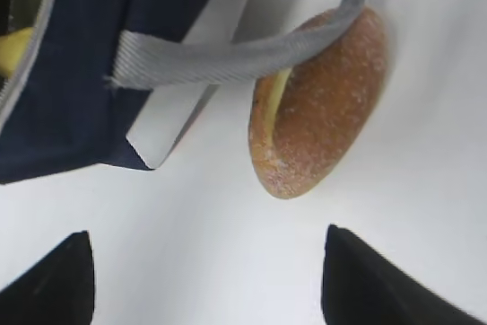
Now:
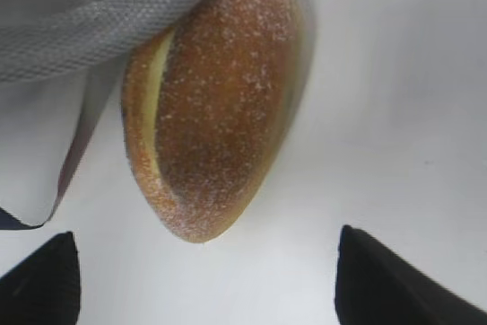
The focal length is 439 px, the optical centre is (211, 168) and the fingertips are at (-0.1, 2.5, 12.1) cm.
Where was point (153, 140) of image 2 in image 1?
[273, 123]
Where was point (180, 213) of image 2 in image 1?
[280, 175]
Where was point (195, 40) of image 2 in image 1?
[320, 61]
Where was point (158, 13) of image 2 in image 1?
[310, 46]
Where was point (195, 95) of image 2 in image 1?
[314, 98]
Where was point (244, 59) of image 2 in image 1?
[353, 80]
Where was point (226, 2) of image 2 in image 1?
[346, 38]
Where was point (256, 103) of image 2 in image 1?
[354, 111]
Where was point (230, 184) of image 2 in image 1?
[324, 161]
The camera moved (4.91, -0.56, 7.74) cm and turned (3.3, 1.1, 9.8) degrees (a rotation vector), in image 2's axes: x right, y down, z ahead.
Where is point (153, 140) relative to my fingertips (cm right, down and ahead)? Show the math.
Same point in image 1: (273, 123)
Lens distortion: small
With the camera's turn undone = (273, 123) rotated by (-3.3, -1.1, -9.8) degrees = (258, 139)
Parallax in x = 258 - 153 = 105 px
Pixels from centre = 258 - 211 = 47 px
Depth = (focal length * move right - pixels from centre * move ahead) / parallax = (439 * 4.91 - 47 * 7.74) / 105 = (2155.49 - 363.78) / 105 = 1791.71 / 105 = 17.1 cm
Right of the camera = (x - centre x) * depth / focal length = (153 - 211) * 17.1 / 439 = -2.3 cm
Down from the camera = (y - centre y) * depth / focal length = (140 - 168) * 17.1 / 439 = -1.1 cm
Offset = (right, down, depth) - fingertips = (-2.3, -1.1, 17.1) - (-0.1, 2.5, 12.1) = (-2.2, -3.6, 5.0) cm
Between the fingers? no
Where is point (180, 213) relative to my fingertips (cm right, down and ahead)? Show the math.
Same point in image 1: (280, 175)
Lens distortion: small
With the camera's turn undone = (280, 175) rotated by (-3.3, -1.1, -9.8) degrees = (274, 189)
Parallax in x = 274 - 180 = 94 px
Pixels from centre = 274 - 211 = 63 px
Depth = (focal length * move right - pixels from centre * move ahead) / parallax = (439 * 4.91 - 63 * 7.74) / 94 = (2155.49 - 487.62) / 94 = 1667.87 / 94 = 17.7 cm
Right of the camera = (x - centre x) * depth / focal length = (180 - 211) * 17.7 / 439 = -1.2 cm
Down from the camera = (y - centre y) * depth / focal length = (213 - 168) * 17.7 / 439 = 1.8 cm
Offset = (right, down, depth) - fingertips = (-1.2, 1.8, 17.7) - (-0.1, 2.5, 12.1) = (-1.1, -0.7, 5.6) cm
Between the fingers? no
